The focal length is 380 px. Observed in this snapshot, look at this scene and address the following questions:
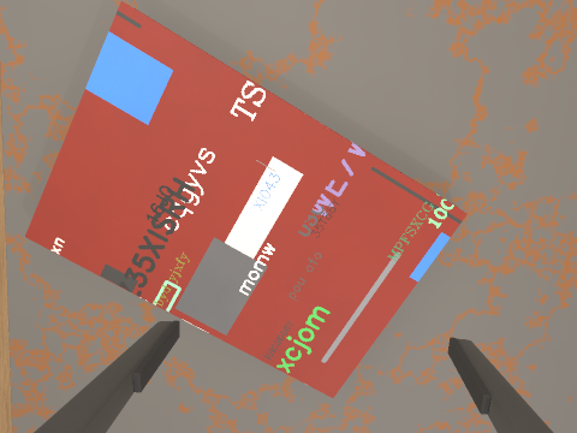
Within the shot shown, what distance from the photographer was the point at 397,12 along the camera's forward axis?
0.181m

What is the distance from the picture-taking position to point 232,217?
203 mm

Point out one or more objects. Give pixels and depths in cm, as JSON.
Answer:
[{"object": "book", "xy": [235, 207], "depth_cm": 20.1}]

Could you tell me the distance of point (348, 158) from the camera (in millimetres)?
189

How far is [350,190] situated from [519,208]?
0.095m

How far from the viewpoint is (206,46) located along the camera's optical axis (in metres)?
0.194

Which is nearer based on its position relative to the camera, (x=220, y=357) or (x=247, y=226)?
(x=247, y=226)

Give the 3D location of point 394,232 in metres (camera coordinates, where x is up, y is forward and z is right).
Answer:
(-0.008, 0.196, 0.056)

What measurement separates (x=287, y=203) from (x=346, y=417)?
0.149 m

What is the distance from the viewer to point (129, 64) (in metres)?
0.188

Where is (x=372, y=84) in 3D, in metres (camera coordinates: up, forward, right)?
(0.067, 0.191, 0.043)

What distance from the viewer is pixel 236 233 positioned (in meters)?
0.205

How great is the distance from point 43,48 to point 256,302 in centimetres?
17.1

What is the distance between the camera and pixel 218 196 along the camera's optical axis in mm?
200

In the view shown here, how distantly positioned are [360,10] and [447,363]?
0.206 metres

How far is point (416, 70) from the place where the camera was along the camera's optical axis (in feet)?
0.614

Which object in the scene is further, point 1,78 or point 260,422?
point 260,422

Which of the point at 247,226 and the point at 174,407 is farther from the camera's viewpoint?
the point at 174,407
